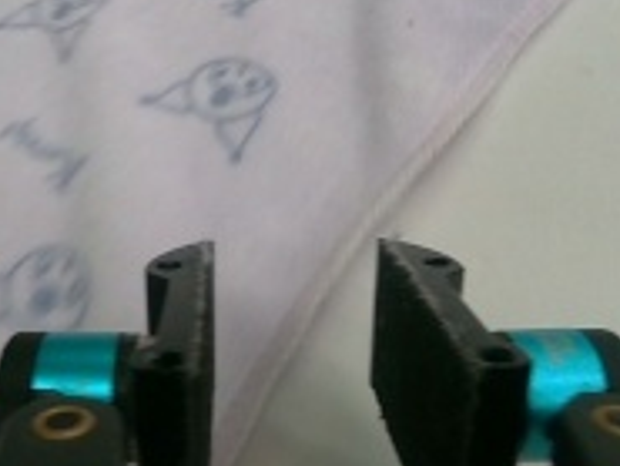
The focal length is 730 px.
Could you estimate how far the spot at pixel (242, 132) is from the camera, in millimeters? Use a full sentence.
The spot at pixel (242, 132) lies at roughly 155 millimeters from the camera.
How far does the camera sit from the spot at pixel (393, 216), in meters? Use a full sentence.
Looking through the camera, the spot at pixel (393, 216) is about 0.14 meters away.
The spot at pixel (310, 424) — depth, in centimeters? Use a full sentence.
Relative to the camera, the spot at pixel (310, 424) sits at a depth of 12 centimeters.
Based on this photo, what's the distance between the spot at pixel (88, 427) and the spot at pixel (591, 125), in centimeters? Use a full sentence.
distance from the spot at pixel (88, 427) to the spot at pixel (591, 125) is roughly 12 centimeters
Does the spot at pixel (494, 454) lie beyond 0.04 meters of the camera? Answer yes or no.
Yes.
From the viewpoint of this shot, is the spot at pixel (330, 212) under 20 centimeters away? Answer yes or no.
Yes.
